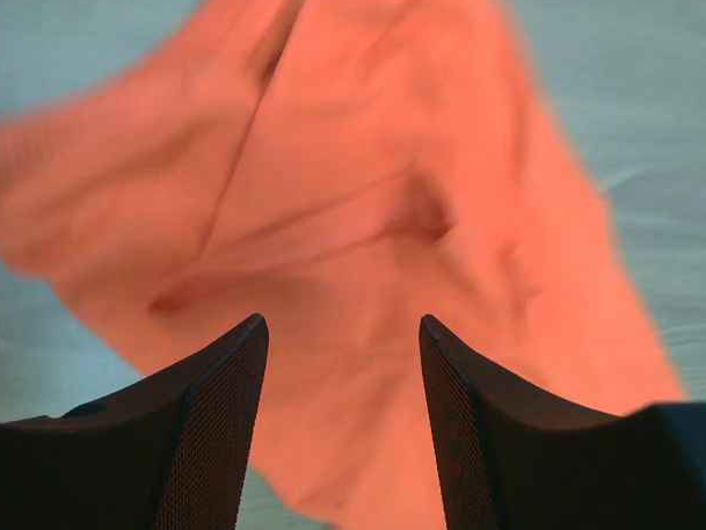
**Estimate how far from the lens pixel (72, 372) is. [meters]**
0.195 m.

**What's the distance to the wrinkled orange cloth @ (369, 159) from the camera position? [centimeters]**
21.2 cm.

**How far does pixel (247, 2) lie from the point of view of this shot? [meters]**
0.187 m.

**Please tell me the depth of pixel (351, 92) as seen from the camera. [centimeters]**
20.5 cm.

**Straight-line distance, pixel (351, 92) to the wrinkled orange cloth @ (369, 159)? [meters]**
0.031 m.

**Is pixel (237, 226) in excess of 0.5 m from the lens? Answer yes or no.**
No.

